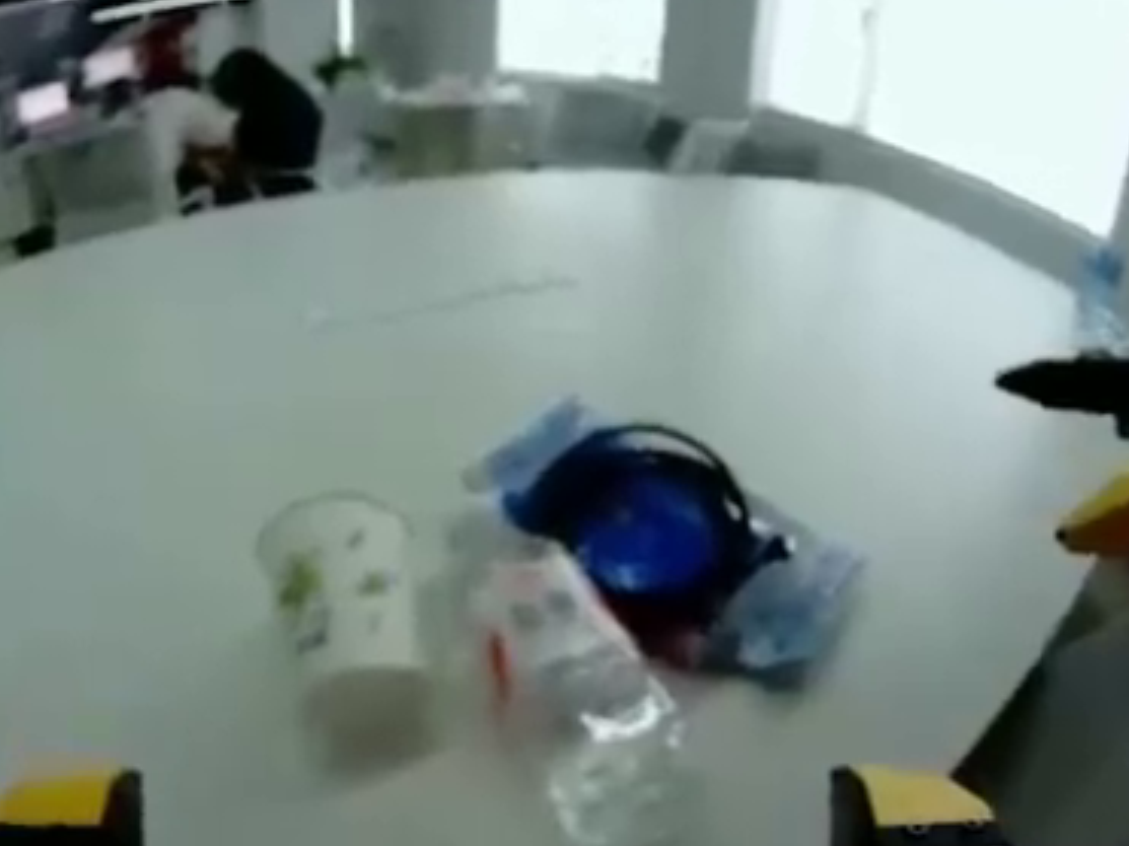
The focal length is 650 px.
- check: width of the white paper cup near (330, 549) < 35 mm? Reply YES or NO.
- NO
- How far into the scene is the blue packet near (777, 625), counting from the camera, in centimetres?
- The depth is 28.5 cm.
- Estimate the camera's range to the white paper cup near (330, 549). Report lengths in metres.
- Roughly 0.250 m.
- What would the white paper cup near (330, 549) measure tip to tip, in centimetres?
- Around 10.8 cm, longest side.
